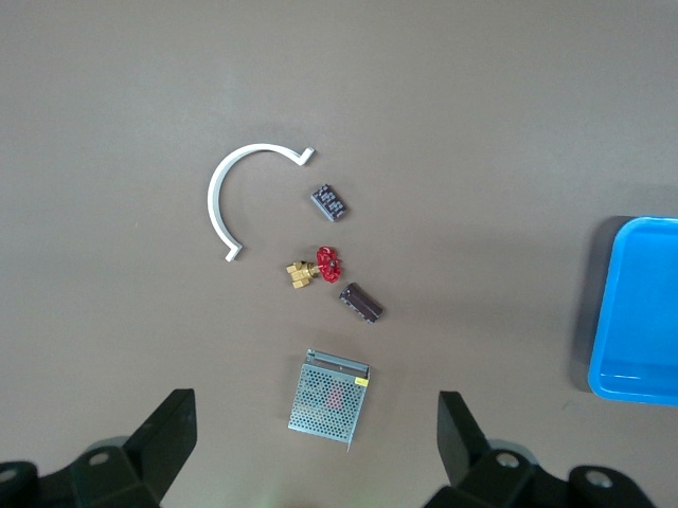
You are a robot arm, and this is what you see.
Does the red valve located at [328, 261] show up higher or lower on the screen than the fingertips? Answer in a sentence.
The red valve located at [328, 261] is higher in the image.
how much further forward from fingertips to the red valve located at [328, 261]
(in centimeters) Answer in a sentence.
Depth-wise, along the approach, the red valve located at [328, 261] lies in front of the fingers by 40.5 centimeters.
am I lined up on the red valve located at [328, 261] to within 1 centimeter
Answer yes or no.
no
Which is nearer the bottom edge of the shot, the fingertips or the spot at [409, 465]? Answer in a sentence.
The spot at [409, 465] is closer to the bottom edge than the fingertips.
